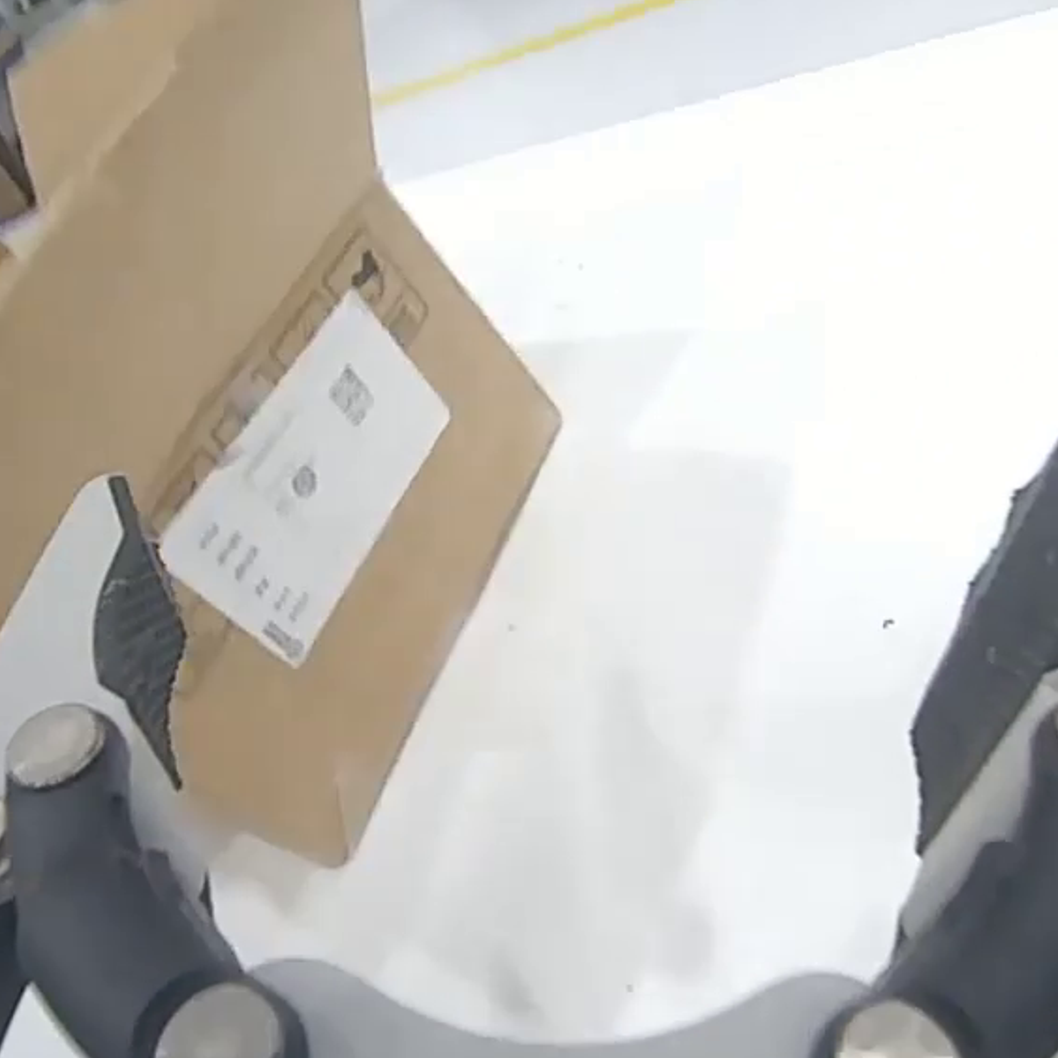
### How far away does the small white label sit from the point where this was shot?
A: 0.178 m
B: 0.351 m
B

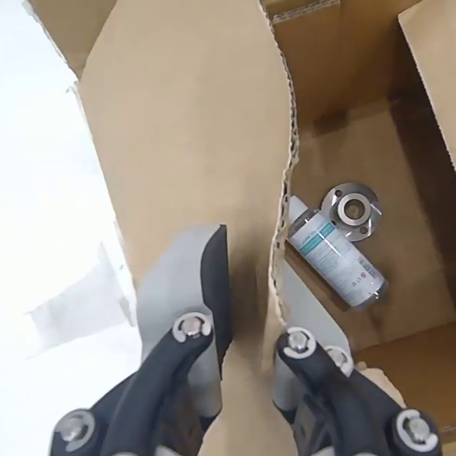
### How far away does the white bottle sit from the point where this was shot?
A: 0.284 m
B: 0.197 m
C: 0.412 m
A

